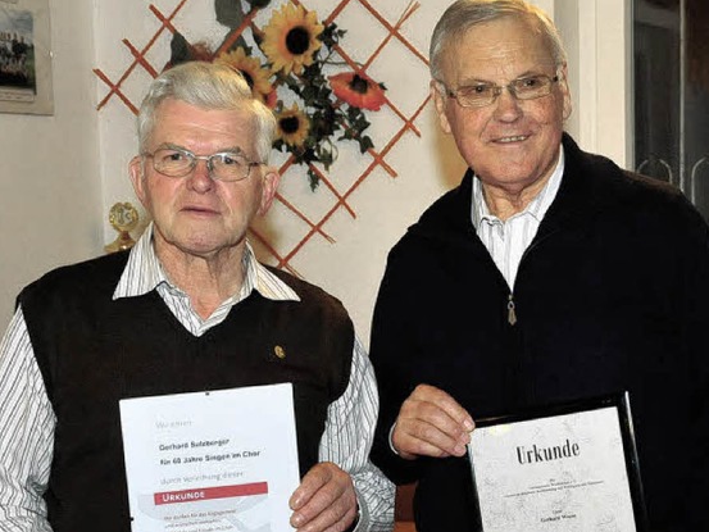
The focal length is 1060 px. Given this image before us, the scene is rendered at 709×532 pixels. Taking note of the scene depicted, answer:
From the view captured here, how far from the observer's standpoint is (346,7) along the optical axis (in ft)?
9.21

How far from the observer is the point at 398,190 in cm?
282

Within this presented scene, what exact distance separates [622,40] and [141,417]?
1776 millimetres

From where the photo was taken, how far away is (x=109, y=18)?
300cm

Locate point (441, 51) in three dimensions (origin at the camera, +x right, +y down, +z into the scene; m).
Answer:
(0.14, -0.33, 1.64)

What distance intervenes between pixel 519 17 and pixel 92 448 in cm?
89

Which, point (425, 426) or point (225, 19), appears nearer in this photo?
point (425, 426)

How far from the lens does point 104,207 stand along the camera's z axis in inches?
120

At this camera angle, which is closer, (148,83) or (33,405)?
(33,405)

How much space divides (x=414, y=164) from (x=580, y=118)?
1.45 feet

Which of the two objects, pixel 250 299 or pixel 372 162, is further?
pixel 372 162

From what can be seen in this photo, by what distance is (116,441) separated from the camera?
5.00ft

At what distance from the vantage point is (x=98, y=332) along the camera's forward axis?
156 centimetres

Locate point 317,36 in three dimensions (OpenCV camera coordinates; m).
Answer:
(-0.10, -0.61, 2.80)

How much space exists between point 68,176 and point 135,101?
299 mm

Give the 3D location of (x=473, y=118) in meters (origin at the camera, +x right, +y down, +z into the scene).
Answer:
(0.18, -0.22, 1.59)

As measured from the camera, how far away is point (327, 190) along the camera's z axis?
289 cm

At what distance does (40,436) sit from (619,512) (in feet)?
2.71

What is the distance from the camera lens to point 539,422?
57.9 inches

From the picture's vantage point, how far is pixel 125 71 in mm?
2996

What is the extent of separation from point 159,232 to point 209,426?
1.08 ft
